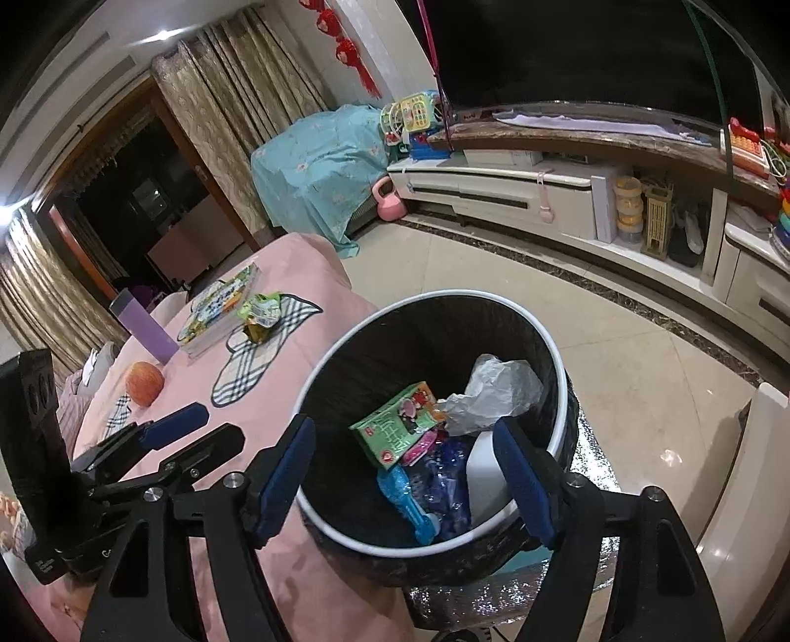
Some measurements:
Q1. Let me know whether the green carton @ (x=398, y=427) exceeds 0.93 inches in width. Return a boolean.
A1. true

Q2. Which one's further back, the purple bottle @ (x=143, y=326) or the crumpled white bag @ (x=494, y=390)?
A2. the purple bottle

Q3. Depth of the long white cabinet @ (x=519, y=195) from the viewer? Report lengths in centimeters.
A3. 89.4 centimeters

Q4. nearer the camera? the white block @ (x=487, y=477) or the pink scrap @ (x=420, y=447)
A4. the white block

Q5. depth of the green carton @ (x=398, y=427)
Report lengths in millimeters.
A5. 266 millimeters

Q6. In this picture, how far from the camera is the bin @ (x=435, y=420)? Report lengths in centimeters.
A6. 27.5 centimeters

